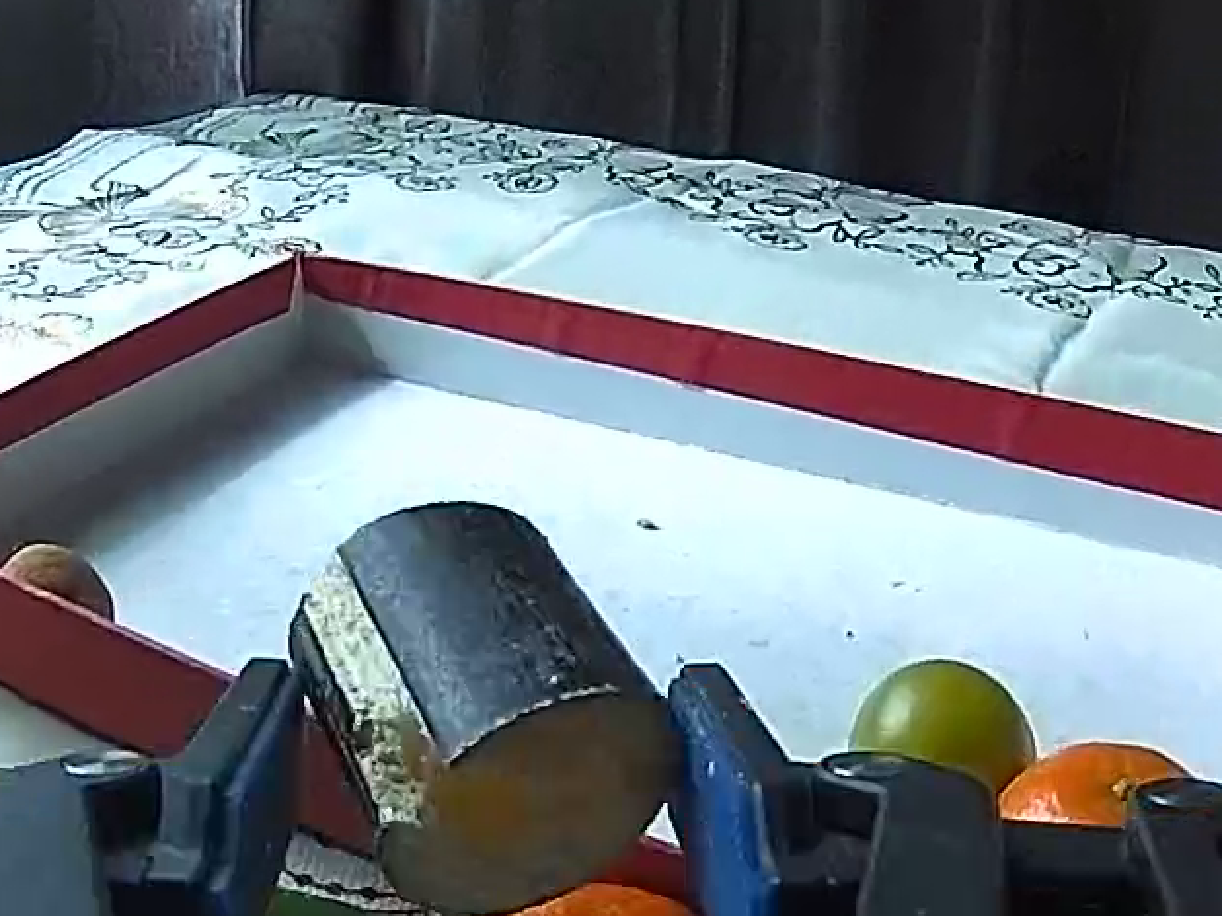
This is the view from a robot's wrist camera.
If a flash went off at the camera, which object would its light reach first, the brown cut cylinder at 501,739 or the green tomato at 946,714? the brown cut cylinder
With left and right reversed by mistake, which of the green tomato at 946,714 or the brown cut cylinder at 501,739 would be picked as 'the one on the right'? the brown cut cylinder
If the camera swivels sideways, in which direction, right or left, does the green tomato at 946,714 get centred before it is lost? right
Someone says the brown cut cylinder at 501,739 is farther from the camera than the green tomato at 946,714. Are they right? no
